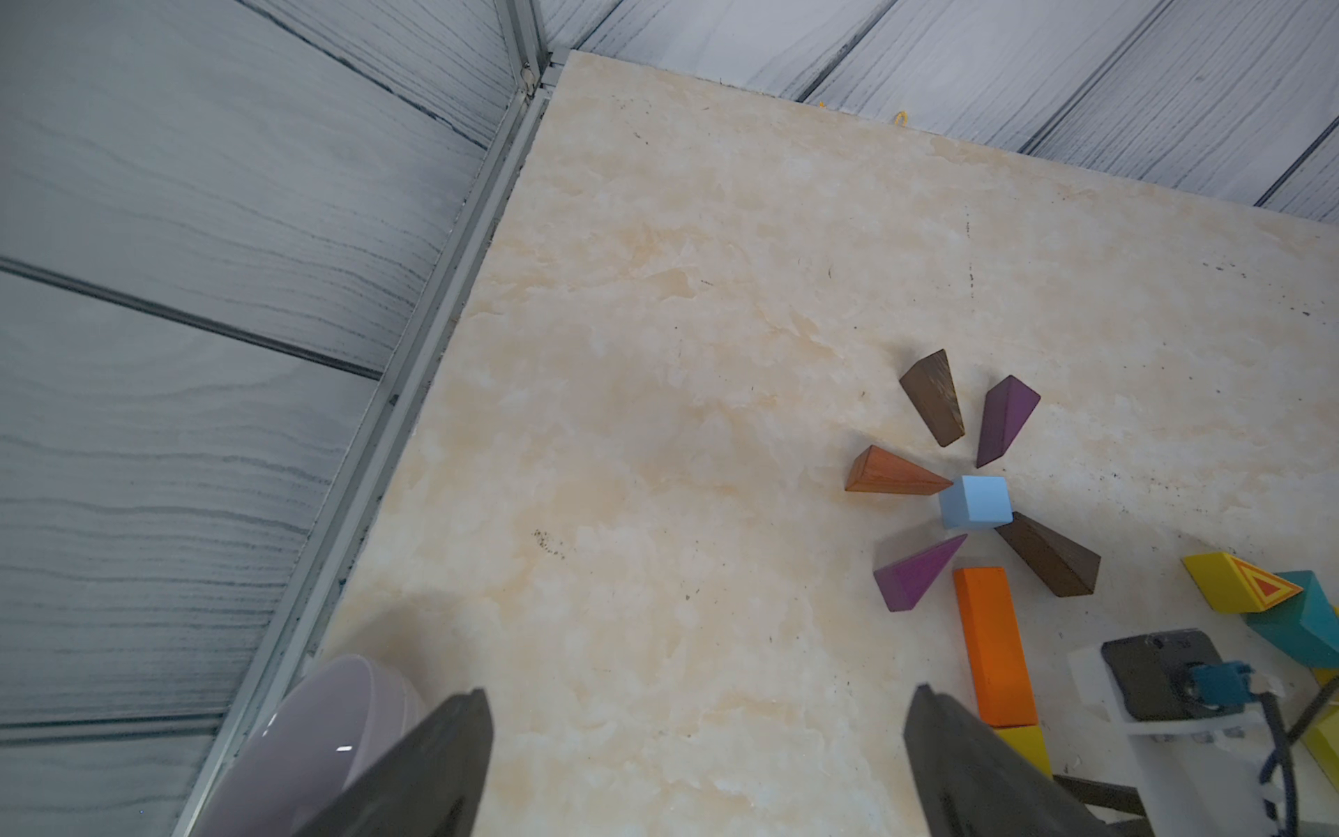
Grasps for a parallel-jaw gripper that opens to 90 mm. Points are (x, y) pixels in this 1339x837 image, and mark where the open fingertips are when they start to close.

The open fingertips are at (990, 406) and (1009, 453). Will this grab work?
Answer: No

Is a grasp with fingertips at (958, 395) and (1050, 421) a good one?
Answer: Yes

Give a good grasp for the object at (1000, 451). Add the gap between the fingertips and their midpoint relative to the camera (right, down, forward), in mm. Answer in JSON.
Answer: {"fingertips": [[971, 419], [1027, 439]], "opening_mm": 42, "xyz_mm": [234, -10, 350]}

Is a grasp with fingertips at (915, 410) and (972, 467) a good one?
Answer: No

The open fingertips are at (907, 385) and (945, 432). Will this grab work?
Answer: No

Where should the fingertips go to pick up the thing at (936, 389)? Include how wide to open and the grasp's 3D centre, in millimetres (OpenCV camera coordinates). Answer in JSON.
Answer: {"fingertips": [[891, 364], [962, 455]], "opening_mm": 80, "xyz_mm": [180, -25, 351]}

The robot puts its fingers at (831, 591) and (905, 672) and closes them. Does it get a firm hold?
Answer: No

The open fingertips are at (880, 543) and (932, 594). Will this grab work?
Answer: Yes

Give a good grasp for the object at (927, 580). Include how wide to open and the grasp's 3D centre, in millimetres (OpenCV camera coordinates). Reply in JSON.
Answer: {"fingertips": [[889, 541], [936, 590]], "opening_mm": 40, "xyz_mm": [152, 76, 314]}

